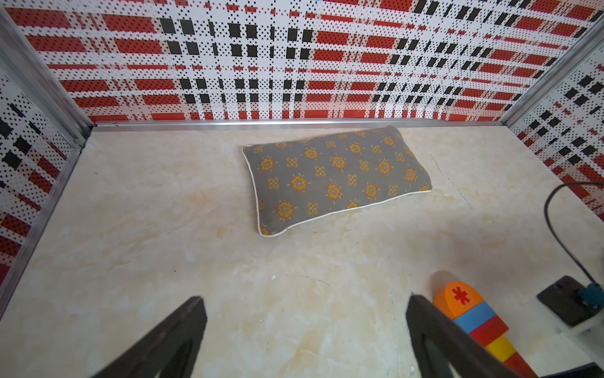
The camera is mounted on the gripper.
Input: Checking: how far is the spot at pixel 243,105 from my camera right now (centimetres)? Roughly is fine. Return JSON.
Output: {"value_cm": 52}
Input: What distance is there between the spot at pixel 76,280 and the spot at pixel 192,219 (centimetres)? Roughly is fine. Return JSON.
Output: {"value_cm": 15}
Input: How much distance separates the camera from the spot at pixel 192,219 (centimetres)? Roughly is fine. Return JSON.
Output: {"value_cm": 35}
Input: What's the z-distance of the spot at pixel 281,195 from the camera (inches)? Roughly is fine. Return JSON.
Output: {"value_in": 14}
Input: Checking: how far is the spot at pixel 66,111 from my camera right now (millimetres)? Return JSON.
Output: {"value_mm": 398}
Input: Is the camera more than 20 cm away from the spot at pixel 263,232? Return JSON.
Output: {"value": true}
